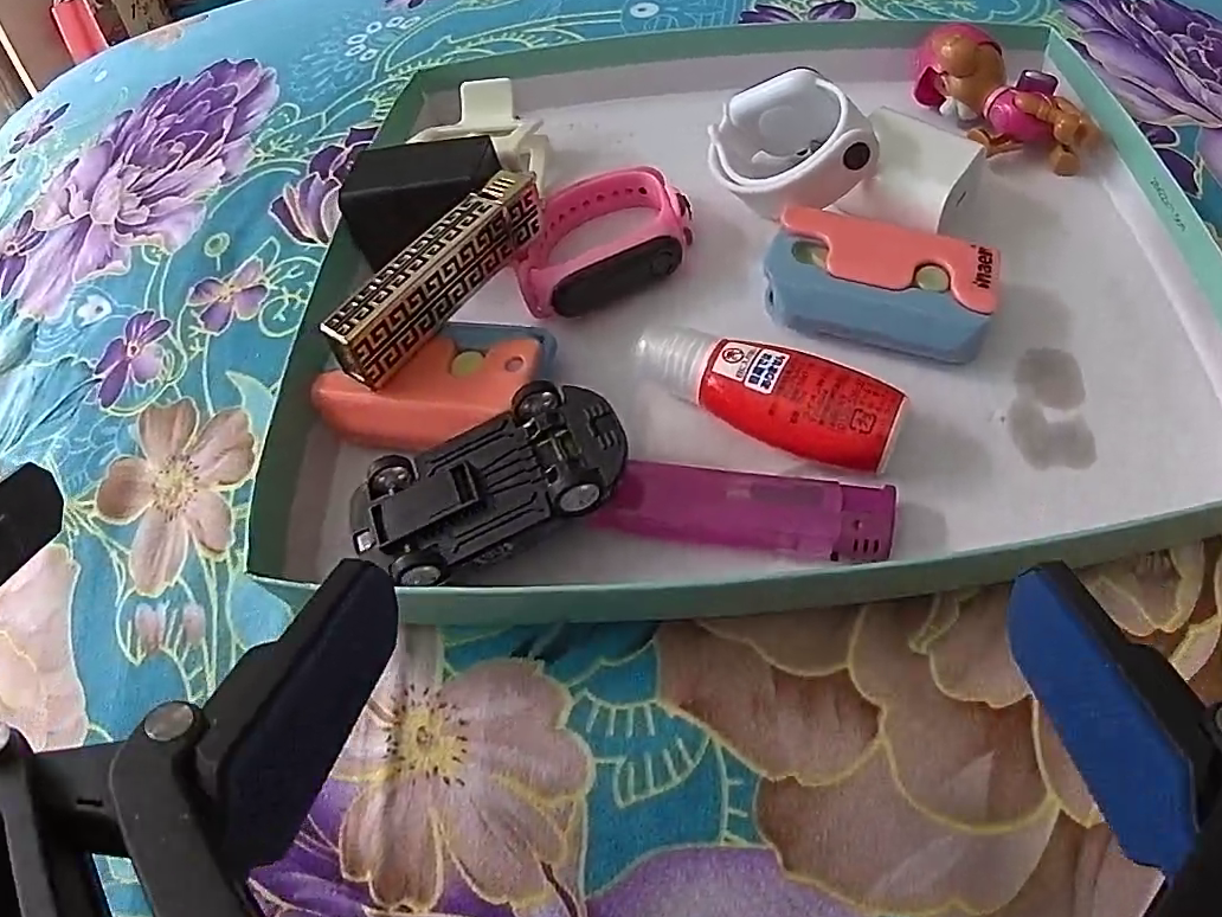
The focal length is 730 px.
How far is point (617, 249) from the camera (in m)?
0.22
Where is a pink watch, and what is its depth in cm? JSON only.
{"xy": [644, 257], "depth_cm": 22.1}
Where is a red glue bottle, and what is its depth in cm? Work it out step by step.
Location: (796, 402)
Opposite edges: (750, 436), (781, 347)
Size in the image = sqrt((781 - 750)**2 + (436 - 347)**2) = 94 px
Physical size ~ 2.5 cm
Distance = focal length * physical size / size in the image = 730 * 2.5 / 94 = 19.4 cm
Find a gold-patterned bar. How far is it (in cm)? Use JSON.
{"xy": [375, 332], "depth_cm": 18.2}
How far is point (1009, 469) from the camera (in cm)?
18.6
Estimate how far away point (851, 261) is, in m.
0.21
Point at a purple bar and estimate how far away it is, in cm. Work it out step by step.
Location: (816, 519)
Opposite edges: (741, 547), (748, 473)
Size in the image = sqrt((748 - 741)**2 + (547 - 473)**2) = 74 px
Physical size ~ 1.9 cm
Distance = focal length * physical size / size in the image = 730 * 1.9 / 74 = 18.7 cm
